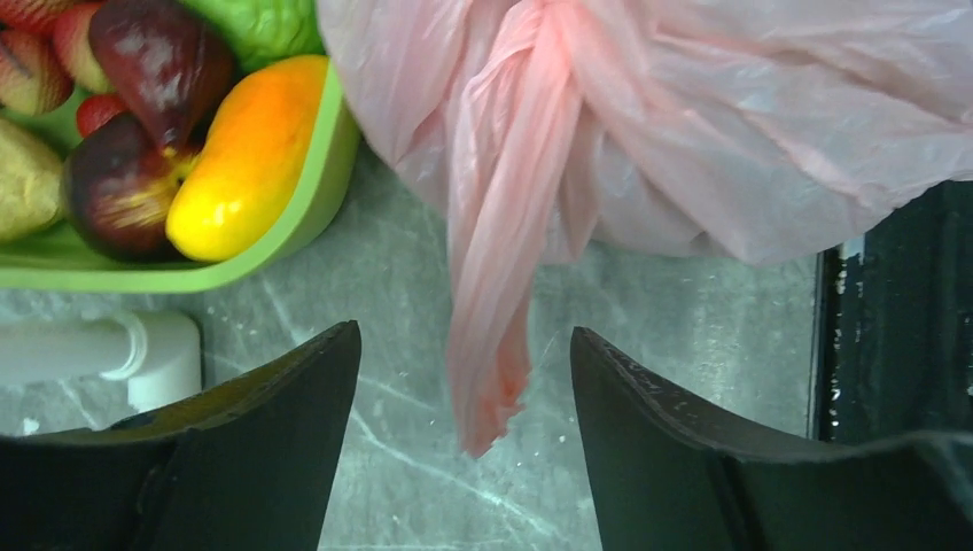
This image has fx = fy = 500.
Input: Sliding a ruler held flat across the picture from its bottom edge upward, which of the mango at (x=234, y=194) or the green fruit at (x=269, y=28) does the ruler reach first?
Output: the mango
Input: Suppose the robot wants the mango to leave its view as fast as possible. Should it rotate the camera left or right?
Output: right
Input: After a vertical cut through the gripper's center, which piece, left or right, should I keep to hold on to the mango?
Output: left
Input: Would the plastic bag at (x=663, y=126) appear on the left or right if this photo were shown unmirrored?
Output: right
Input: With a left-right mirroring error, which side of the gripper would the green fruit at (x=269, y=28) show up on in the camera image, left or right?
Output: right
Input: If the photo is revealed on screen with an upward wipe, which of the green fruit at (x=269, y=28) or the mango shows up first?
Output: the mango
